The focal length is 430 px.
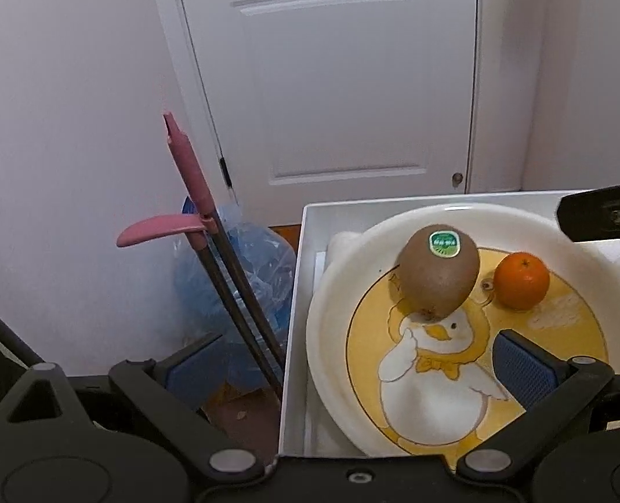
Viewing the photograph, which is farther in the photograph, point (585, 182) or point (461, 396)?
point (585, 182)

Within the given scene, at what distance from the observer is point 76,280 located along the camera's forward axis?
2.323ft

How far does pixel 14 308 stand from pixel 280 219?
3.429 ft

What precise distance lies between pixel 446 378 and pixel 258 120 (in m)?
1.12

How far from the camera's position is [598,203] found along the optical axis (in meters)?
0.14

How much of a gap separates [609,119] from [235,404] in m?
1.12

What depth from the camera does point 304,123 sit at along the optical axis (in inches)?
48.35

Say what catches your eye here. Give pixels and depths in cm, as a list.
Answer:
- small orange (521, 279): 24.3 cm
- pink-handled stand (192, 194): 42.7 cm
- white plate (334, 299): 25.8 cm
- brown kiwi (439, 270): 24.8 cm
- white tray (293, 328): 23.3 cm
- door (332, 11): 98.5 cm

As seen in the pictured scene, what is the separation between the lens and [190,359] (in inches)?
4.77

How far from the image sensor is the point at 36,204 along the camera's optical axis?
60.3 centimetres

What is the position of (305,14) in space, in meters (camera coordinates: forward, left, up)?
(0.994, 0.026, 0.606)

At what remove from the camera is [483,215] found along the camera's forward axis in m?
0.29

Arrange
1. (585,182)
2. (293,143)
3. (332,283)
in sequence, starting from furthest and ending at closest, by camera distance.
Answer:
(293,143)
(585,182)
(332,283)

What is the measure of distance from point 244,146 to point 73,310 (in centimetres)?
77.0

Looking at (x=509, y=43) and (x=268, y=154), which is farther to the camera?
(x=268, y=154)

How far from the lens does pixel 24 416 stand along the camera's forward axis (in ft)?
0.25

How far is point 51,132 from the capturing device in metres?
0.64

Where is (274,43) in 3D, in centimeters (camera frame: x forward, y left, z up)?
(105.8, 10.7, 54.9)
